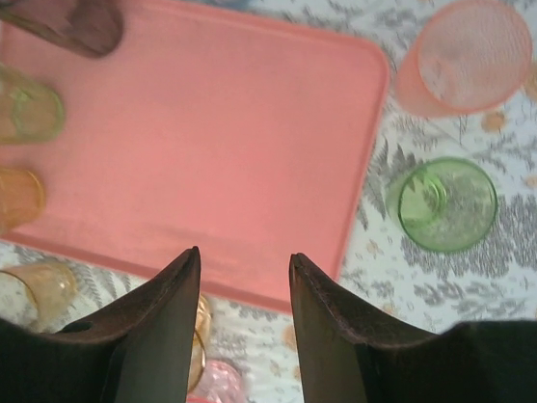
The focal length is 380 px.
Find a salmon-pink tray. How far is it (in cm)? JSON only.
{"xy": [220, 135], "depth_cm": 37.2}
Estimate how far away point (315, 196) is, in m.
0.369
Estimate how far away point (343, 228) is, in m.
0.368
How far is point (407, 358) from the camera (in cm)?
4.5
